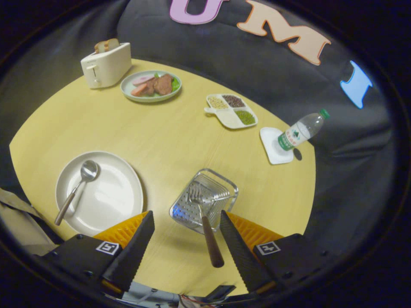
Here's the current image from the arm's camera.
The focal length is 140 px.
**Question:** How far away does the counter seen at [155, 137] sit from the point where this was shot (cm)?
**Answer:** 32.2

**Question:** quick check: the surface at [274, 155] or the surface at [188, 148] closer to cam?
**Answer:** surface at [188, 148]

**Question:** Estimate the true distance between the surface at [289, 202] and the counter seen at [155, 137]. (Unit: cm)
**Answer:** 42.4

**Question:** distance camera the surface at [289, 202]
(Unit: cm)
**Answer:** 33.3

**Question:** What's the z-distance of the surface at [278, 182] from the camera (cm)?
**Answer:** 35.5

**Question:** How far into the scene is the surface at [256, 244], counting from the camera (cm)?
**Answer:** 7.5

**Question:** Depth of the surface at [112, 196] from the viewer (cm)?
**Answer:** 22.3

